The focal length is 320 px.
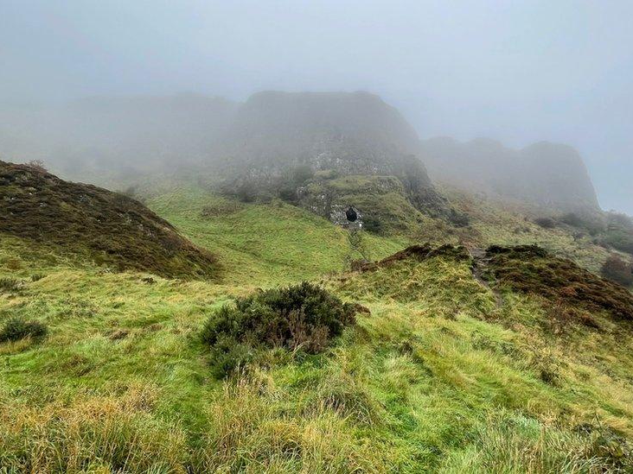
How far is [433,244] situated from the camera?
2787 centimetres

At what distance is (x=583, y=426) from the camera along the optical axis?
5.80m

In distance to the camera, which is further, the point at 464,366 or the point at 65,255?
the point at 65,255

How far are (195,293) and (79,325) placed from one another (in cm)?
618

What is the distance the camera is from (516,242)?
65293 mm

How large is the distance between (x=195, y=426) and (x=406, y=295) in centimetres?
1642

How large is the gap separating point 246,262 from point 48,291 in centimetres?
2535

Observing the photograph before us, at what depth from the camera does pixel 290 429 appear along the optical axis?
434 centimetres

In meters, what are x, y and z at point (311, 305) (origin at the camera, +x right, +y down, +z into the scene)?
(-0.16, 2.06, 9.77)

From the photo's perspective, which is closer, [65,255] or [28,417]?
[28,417]

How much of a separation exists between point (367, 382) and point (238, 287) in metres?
12.7

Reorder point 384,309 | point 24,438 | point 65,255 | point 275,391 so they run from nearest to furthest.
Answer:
point 24,438, point 275,391, point 384,309, point 65,255

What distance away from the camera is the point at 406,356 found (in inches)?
331

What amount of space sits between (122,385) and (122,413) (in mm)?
1988

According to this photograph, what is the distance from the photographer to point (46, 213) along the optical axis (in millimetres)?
27185

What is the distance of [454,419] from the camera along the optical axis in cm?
582

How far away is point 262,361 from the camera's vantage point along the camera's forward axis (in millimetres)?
6693

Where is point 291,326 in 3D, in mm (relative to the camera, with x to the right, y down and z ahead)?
(-646, 2319, 8337)

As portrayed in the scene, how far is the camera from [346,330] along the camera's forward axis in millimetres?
9301

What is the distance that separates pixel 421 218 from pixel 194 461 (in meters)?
68.1

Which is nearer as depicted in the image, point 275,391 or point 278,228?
point 275,391

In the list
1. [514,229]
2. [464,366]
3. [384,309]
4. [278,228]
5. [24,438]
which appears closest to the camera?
[24,438]

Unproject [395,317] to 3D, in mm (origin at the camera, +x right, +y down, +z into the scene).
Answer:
(2870, 2944, 11918)
